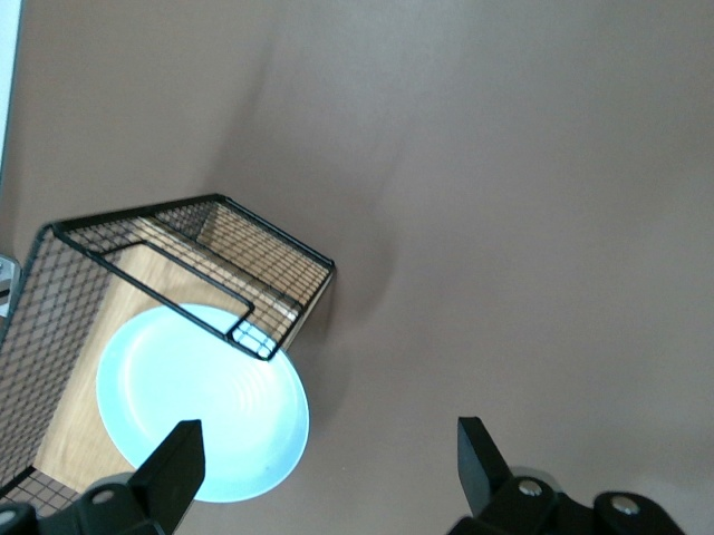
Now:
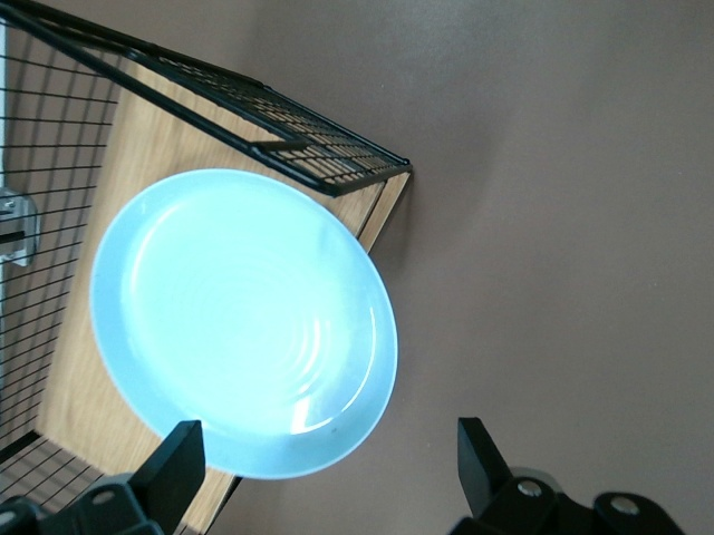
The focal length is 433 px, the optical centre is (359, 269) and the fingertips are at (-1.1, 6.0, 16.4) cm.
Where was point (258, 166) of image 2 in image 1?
[222, 297]
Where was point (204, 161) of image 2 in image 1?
[185, 290]
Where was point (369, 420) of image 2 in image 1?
[292, 462]
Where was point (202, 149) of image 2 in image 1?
[184, 283]
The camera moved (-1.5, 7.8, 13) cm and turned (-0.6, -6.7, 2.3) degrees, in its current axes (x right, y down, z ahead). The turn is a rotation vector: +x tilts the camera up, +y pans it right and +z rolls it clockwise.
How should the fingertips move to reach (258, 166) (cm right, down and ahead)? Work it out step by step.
Same point in image 1: (222, 297)
Lens distortion: small
With the camera's turn undone = (222, 297) rotated by (0.6, 6.7, -2.3) degrees = (277, 296)
Shift in y = 296 − 166 = 130 px
Pixels from centre = 296 − 269 = 27 px
Depth = (focal length × move down − pixels from centre × move ahead) ÷ shift = (433 × 7.8 − 27 × 13) ÷ 130 = (3377.4 − 351) ÷ 130 = 3026.4 ÷ 130 = 23.3 cm
Right of the camera = (x − centre x) × depth ÷ focal length = (258 − 359) × 23.3 ÷ 433 = -5.4 cm
Down from the camera = (y − centre y) × depth ÷ focal length = (166 − 269) × 23.3 ÷ 433 = -5.5 cm
From the fingertips = (right, down, depth) − fingertips = (-5.4, -5.5, 23.3) − (-1.1, 6.0, 16.4) = (-4.3, -11.5, 6.9) cm
Would closing now pinch that exact spot? no
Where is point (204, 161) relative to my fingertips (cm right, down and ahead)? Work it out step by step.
Same point in image 1: (185, 290)
Lens distortion: small
With the camera's turn undone = (185, 290) rotated by (0.6, 6.7, -2.3) degrees = (242, 290)
Shift in y = 290 − 161 = 129 px
Pixels from centre = 290 − 269 = 21 px
Depth = (focal length × move down − pixels from centre × move ahead) ÷ shift = (433 × 7.8 − 21 × 13) ÷ 129 = (3377.4 − 273) ÷ 129 = 3104.4 ÷ 129 = 24.1 cm
Right of the camera = (x − centre x) × depth ÷ focal length = (204 − 359) × 24.1 ÷ 433 = -8.6 cm
Down from the camera = (y − centre y) × depth ÷ focal length = (161 − 269) × 24.1 ÷ 433 = -6.0 cm
From the fingertips = (right, down, depth) − fingertips = (-8.6, -6.0, 24.1) − (-1.1, 6.0, 16.4) = (-7.5, -12.0, 7.7) cm
Would closing now pinch that exact spot? no
